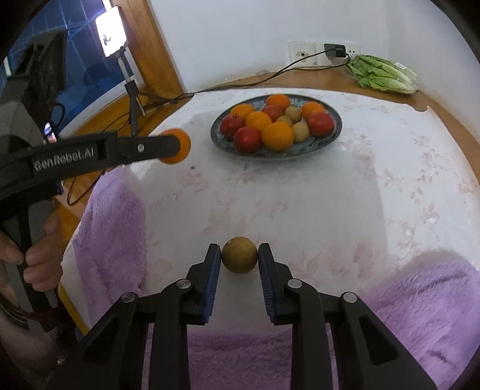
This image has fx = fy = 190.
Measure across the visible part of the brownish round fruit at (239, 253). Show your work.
True size ≈ 2.5 cm
Edge pixels: (239, 236), (239, 273)
Apparent size = 273 - 236 = 37 px
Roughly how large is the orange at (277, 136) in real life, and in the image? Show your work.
True size ≈ 3.5 cm
Edge pixels: (261, 136), (294, 136)
Apparent size = 294 - 261 = 33 px
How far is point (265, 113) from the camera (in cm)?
20.6
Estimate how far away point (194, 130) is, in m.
0.289
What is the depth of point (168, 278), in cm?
14.3
